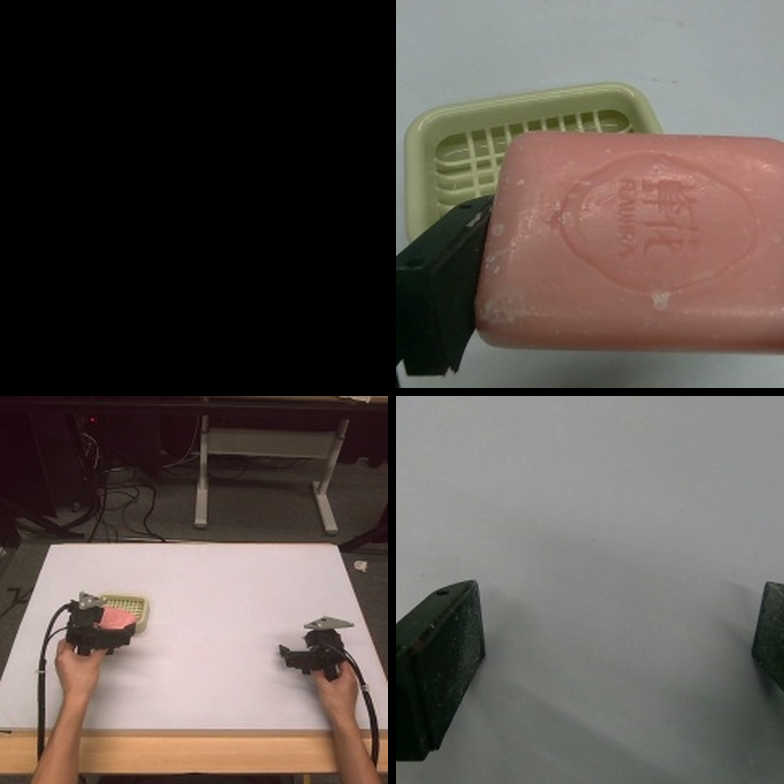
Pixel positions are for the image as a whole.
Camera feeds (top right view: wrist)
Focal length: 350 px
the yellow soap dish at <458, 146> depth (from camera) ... 186 mm
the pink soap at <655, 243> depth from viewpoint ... 74 mm
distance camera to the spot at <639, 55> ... 255 mm
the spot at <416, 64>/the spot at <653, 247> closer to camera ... the spot at <653, 247>
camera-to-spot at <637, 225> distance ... 76 mm
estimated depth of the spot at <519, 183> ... 82 mm
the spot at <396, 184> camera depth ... 192 mm
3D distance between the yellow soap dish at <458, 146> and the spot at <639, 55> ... 147 mm
